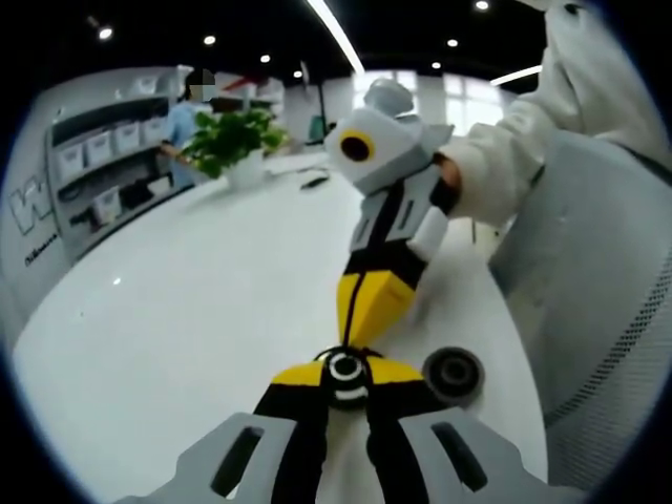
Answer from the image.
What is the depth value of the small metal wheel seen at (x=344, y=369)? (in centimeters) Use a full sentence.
The distance from the camera to the small metal wheel seen at (x=344, y=369) is 12.1 centimeters.
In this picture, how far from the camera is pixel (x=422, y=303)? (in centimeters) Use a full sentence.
Seen from the camera, pixel (x=422, y=303) lies at a depth of 18.5 centimeters.
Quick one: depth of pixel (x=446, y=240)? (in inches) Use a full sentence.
From the lens, pixel (x=446, y=240) is about 10.9 inches away.
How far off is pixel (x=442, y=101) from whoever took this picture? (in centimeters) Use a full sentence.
Relative to the camera, pixel (x=442, y=101) sits at a depth of 353.5 centimeters.
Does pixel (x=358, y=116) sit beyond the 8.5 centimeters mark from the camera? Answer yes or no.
yes
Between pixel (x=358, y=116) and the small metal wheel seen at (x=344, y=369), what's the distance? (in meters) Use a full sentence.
The straight-line distance between pixel (x=358, y=116) and the small metal wheel seen at (x=344, y=369) is 0.166 meters.
